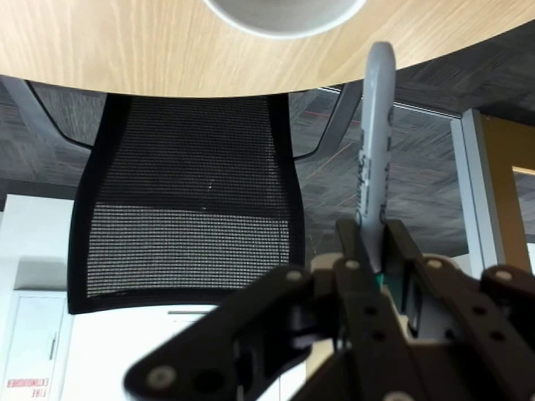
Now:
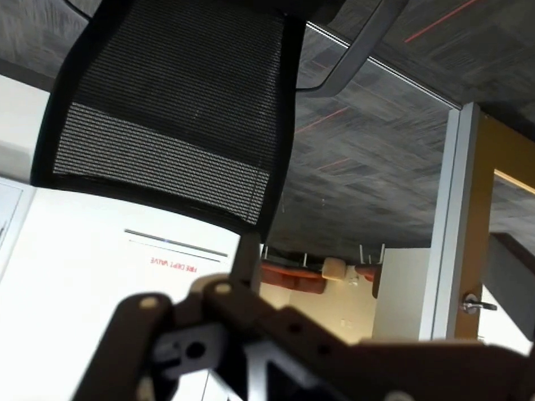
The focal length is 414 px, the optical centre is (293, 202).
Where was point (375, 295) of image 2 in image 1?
hidden
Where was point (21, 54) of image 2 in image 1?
[40, 173]
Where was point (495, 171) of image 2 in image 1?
[512, 167]
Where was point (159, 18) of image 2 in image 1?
[154, 129]
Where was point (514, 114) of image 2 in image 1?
[515, 108]
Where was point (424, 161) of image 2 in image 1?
[439, 173]
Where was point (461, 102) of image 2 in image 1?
[460, 111]
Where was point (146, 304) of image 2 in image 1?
on the gripper
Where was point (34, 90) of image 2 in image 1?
[58, 201]
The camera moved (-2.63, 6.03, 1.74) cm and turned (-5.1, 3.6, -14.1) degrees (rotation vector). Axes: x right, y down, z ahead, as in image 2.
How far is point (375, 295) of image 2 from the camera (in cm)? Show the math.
In image 1: hidden, so can't triangulate
Depth: about 516.0 cm
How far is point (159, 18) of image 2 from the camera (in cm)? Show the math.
In image 1: (154, 129)
Lens distortion: small
Corrected for the turn = (154, 129) rotated by (5.1, -3.6, 14.1) degrees = (149, 52)
Disparity in y = 52 - 18 = 34 px
Pixels from centre = 52 - 202 = -150 px
Depth = (focal length * move down - pixels from centre * move ahead) / disparity = (414 * 6.03 - (-150) * 1.74) / 34 = (2496.42 - (-261)) / 34 = 2757.42 / 34 = 81.1 cm
